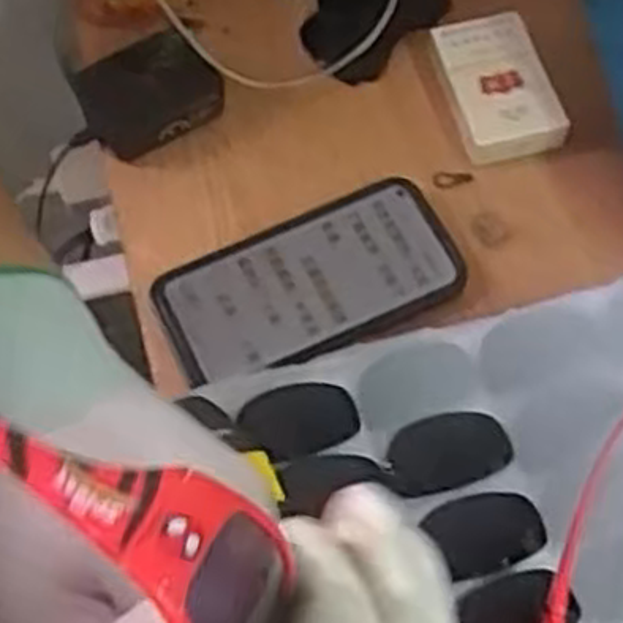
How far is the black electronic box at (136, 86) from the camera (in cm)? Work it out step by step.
Edges: (86, 129), (215, 70)
True span across the line of sight ≈ 8.6 cm
Apparent span = √((215 − 86)² + (129 − 70)²) = 142 px
Focal length ≈ 1140 px
Depth = focal length × true span ÷ apparent span = 1140 × 8.6 ÷ 142 = 69.0 cm
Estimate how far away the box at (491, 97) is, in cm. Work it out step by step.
Edges: (475, 18), (525, 156)
True span across the line of sight ≈ 8.7 cm
Apparent span = √((525 − 475)² + (156 − 18)²) = 147 px
Depth = focal length × true span ÷ apparent span = 1140 × 8.7 ÷ 147 = 67.5 cm
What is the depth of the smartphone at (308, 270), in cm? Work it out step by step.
Edges: (169, 343), (444, 226)
True span across the line of sight ≈ 16.4 cm
Apparent span = √((444 − 169)² + (343 − 226)²) = 299 px
Depth = focal length × true span ÷ apparent span = 1140 × 16.4 ÷ 299 = 62.5 cm
